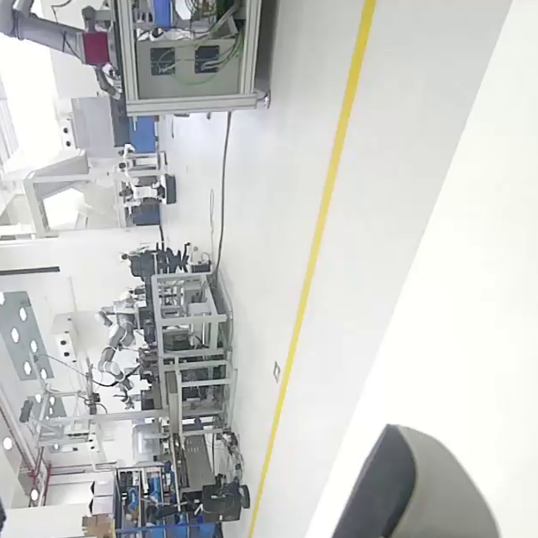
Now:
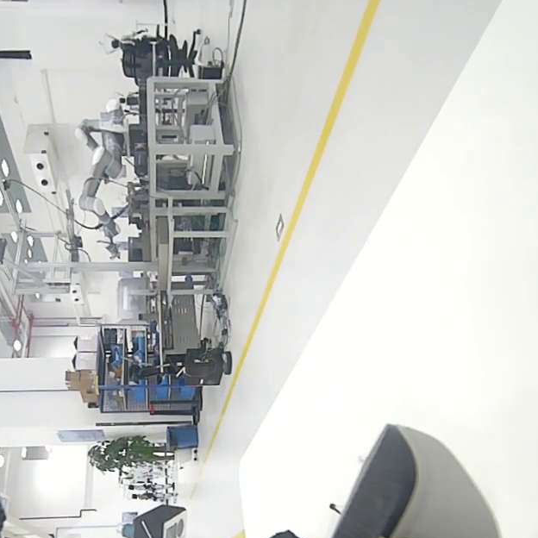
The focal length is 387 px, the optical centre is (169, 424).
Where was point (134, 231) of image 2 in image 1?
[146, 385]
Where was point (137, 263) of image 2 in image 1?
[149, 411]
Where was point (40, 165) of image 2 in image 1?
[63, 342]
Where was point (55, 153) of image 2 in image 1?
[76, 333]
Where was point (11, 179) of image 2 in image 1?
[39, 354]
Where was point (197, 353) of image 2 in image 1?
[214, 489]
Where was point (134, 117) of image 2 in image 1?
[142, 302]
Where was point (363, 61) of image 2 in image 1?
[322, 252]
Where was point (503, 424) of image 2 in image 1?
out of view
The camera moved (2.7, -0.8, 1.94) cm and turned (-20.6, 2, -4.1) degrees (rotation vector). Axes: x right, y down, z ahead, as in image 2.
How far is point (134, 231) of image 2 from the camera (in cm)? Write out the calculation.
Same point in image 1: (146, 385)
Lens distortion: small
Without the rotation = (146, 385) rotated by (20.6, -2, 4.1) degrees = (138, 230)
Disparity in x = 138 - 134 = 4 px, too small to triangulate
Depth by eye ≈ 442.1 cm
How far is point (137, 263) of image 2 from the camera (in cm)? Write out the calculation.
Same point in image 1: (149, 411)
Lens distortion: small
Without the rotation = (149, 411) rotated by (20.6, -2, 4.1) degrees = (139, 261)
Disparity in x = 139 - 137 = 2 px, too small to triangulate
Depth by eye ≈ 431.8 cm
